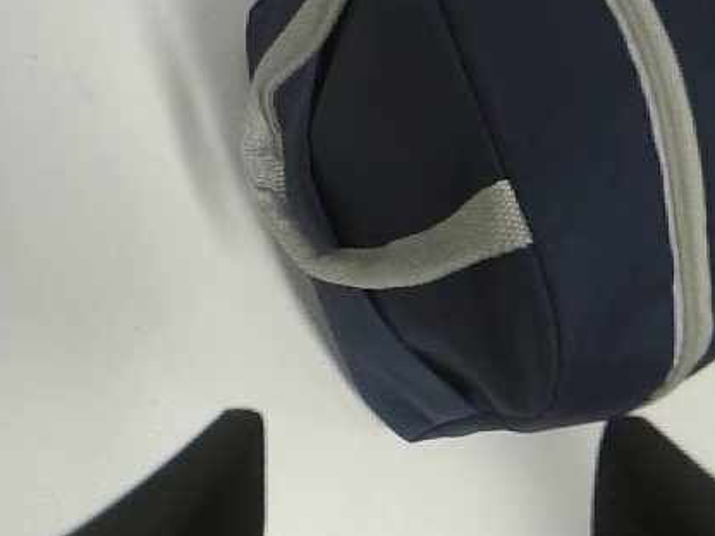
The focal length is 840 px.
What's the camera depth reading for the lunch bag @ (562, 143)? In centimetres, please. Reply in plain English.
The z-distance from the camera to the lunch bag @ (562, 143) is 24.7 centimeters.

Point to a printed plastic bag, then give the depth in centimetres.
This image doesn't seem to have a printed plastic bag in it.

